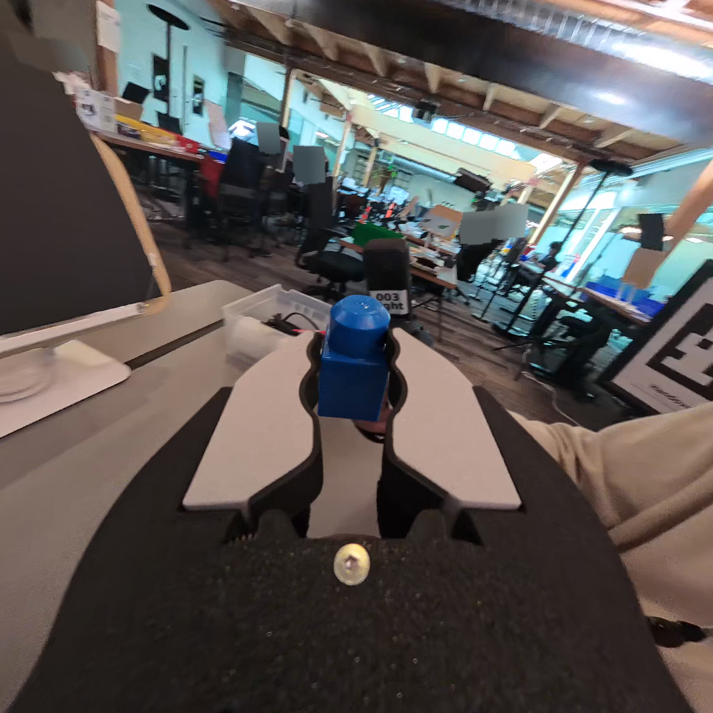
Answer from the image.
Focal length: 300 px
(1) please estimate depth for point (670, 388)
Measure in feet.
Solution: 2.0
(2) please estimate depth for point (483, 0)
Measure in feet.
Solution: 8.6
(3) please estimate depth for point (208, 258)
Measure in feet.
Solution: 9.4
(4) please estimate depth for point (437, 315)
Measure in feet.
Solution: 11.8
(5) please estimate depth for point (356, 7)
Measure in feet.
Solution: 10.7
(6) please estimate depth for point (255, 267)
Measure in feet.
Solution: 10.0
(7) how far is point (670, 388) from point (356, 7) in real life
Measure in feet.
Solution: 15.6
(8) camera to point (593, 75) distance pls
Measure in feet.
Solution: 9.8
